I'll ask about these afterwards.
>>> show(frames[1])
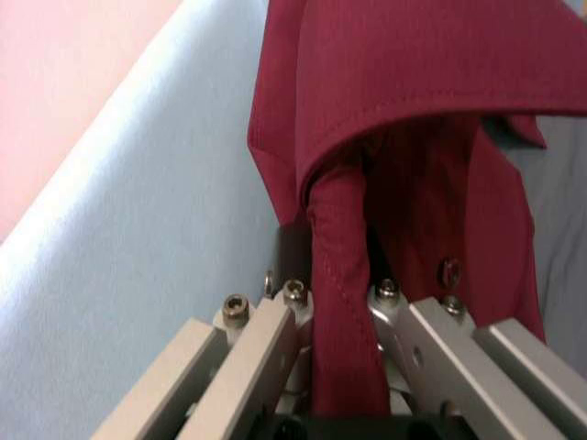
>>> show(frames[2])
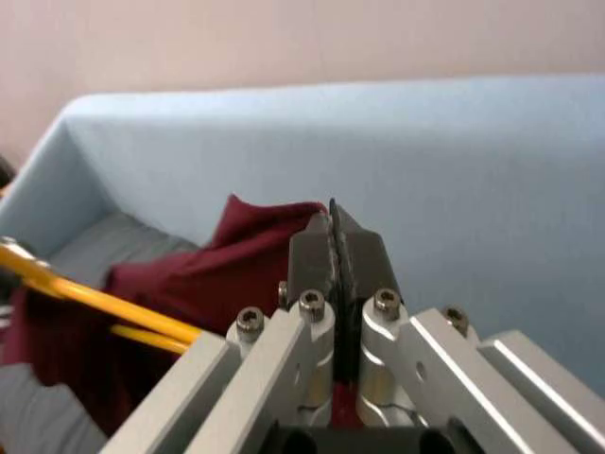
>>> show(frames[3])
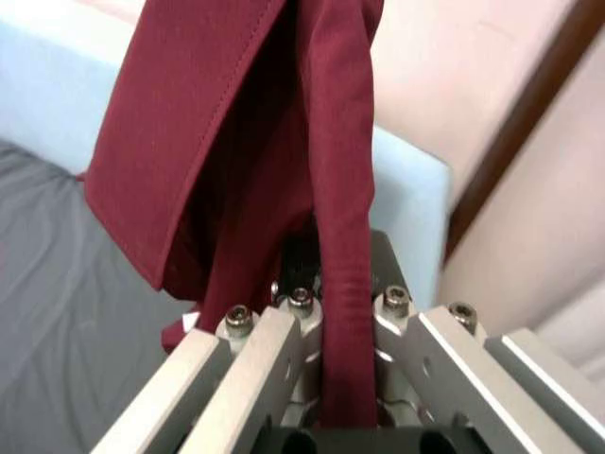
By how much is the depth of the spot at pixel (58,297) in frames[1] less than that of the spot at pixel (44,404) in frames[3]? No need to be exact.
19 cm

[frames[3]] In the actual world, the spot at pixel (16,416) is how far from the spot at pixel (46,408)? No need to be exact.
6 cm

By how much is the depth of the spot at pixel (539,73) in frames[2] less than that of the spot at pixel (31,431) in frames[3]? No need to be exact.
11 cm

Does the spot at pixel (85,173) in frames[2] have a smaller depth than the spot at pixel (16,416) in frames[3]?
No

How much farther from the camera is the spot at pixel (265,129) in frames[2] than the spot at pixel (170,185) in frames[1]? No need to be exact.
17 cm

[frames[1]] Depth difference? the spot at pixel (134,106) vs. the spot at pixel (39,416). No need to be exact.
15 cm

